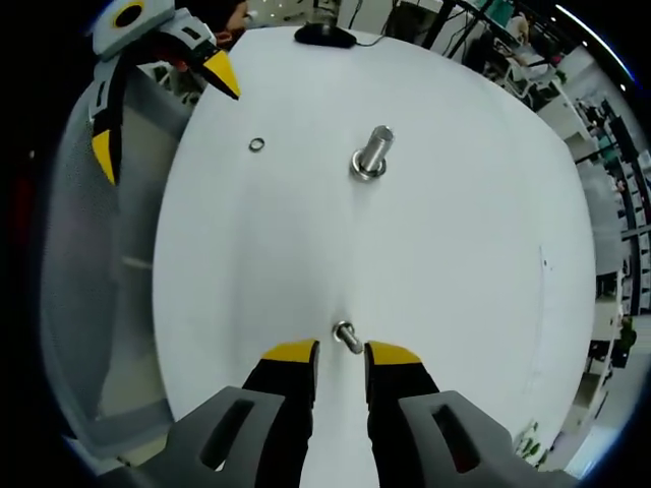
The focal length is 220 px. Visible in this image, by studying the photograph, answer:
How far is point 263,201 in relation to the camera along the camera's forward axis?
0.201 meters

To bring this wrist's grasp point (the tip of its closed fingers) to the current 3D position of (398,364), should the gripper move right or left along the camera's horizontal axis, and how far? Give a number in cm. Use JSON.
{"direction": "right", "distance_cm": 2.4}

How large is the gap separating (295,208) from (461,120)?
0.303m

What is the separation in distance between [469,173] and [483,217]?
0.208ft

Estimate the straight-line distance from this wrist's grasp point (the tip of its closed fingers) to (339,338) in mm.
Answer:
65

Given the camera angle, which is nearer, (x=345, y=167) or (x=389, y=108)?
(x=345, y=167)

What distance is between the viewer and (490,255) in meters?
0.228

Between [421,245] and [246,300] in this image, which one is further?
[421,245]

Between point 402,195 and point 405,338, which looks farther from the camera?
point 402,195

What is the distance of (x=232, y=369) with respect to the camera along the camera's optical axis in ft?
0.565

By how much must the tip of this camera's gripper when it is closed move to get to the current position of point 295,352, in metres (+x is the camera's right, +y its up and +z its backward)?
(-0.021, 0.014, 0.036)

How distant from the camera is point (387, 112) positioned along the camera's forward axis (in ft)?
0.781

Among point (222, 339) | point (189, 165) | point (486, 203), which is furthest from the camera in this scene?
point (486, 203)

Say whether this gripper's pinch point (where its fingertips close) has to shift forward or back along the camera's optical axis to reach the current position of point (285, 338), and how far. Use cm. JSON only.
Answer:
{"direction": "forward", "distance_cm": 5.9}

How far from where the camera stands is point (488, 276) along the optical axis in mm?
224

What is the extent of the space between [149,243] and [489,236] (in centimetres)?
42.0

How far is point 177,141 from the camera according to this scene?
0.698ft

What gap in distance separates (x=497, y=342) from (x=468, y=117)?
359 mm

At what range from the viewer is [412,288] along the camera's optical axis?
207 mm

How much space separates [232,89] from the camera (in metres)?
0.123

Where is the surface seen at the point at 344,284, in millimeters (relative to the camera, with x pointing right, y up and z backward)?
(10, -33, -199)

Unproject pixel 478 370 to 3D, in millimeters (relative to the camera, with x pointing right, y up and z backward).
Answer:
(193, -162, -204)

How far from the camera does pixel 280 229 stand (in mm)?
199

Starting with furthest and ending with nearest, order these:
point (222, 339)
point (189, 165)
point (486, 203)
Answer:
point (486, 203) > point (189, 165) > point (222, 339)

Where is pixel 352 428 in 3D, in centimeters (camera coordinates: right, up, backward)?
(2.1, -19.9, -17.7)

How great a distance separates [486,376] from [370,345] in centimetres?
25.7

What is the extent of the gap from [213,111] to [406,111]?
0.862 ft
